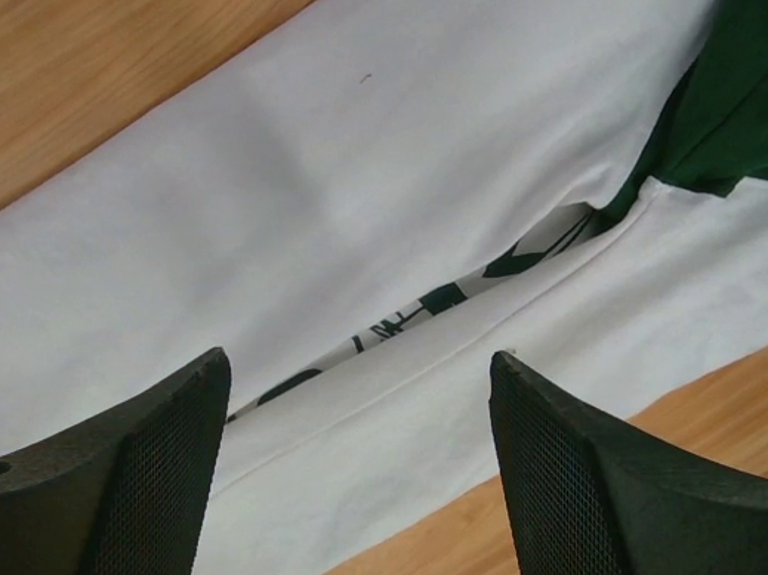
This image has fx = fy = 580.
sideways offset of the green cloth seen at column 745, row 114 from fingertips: 13.6 centimetres to the right
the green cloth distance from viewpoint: 20.2 centimetres
